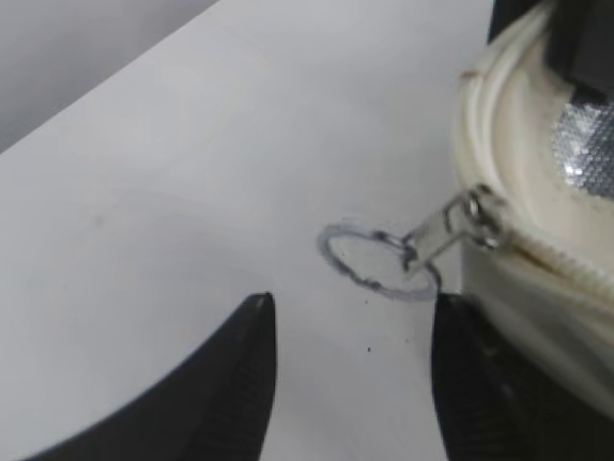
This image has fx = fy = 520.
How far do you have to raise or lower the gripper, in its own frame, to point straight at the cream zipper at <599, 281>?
up by 38 mm
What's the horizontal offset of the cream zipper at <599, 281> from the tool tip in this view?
right by 32 mm
